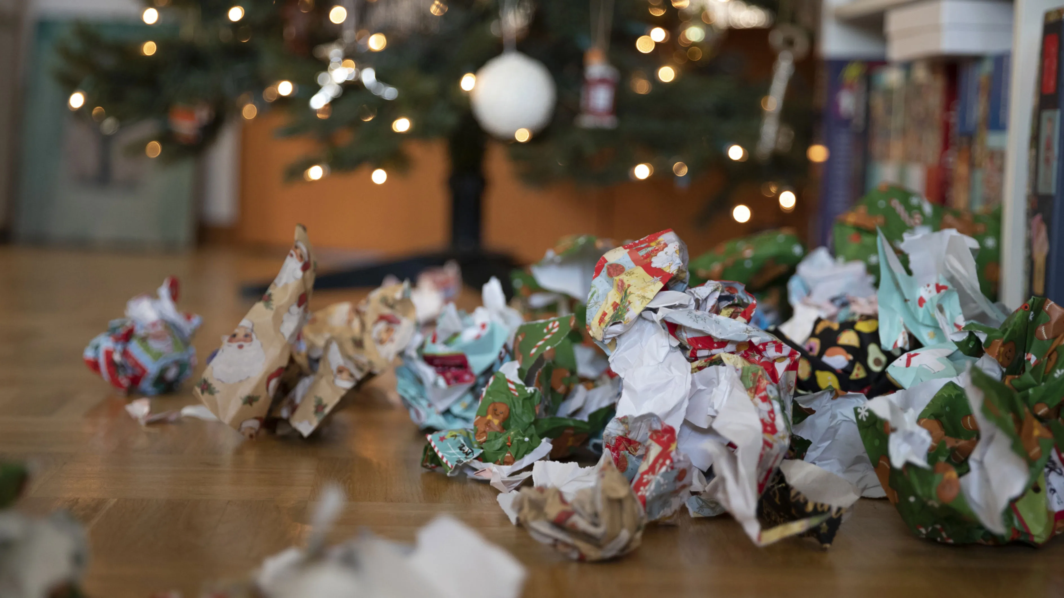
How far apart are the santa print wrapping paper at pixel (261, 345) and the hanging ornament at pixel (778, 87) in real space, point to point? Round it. ~3 feet
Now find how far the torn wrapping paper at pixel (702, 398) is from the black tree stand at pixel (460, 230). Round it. ~3 feet
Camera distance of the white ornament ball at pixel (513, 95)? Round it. ~5 feet
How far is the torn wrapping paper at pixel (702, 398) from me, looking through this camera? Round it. ~3 feet
